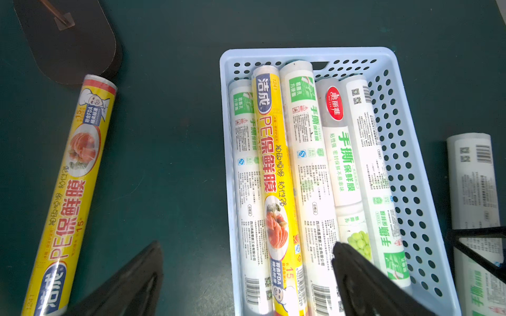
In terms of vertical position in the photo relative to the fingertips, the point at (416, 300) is further down.
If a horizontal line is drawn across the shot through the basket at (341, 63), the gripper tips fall below it.
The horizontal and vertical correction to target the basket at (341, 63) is 13.2 centimetres right and 8.2 centimetres up.
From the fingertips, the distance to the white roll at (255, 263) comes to 14.6 centimetres.
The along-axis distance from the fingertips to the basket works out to 22.3 centimetres.
